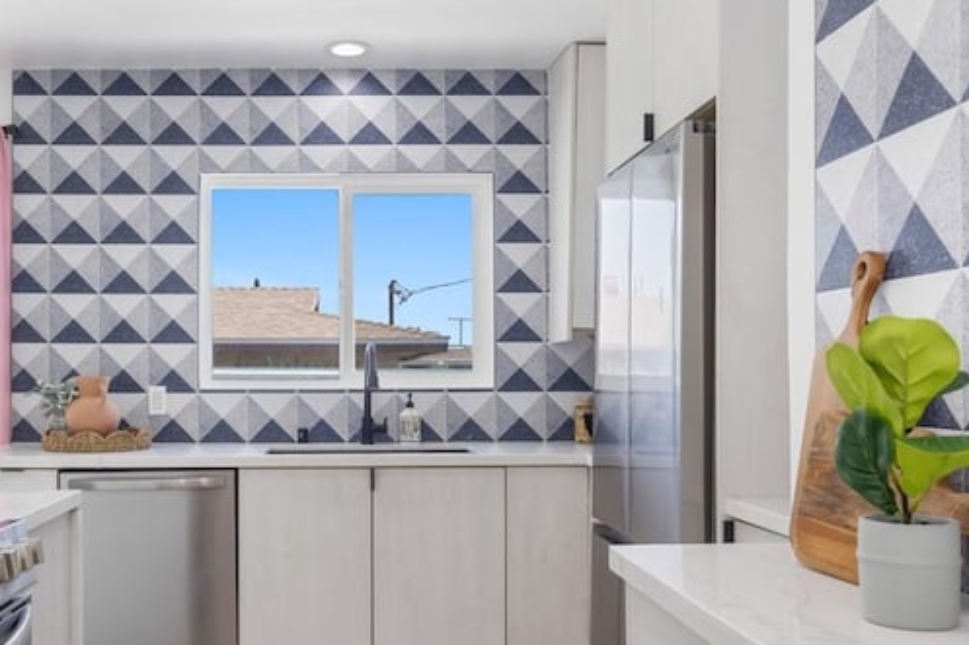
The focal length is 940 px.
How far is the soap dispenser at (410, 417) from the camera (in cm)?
383.5
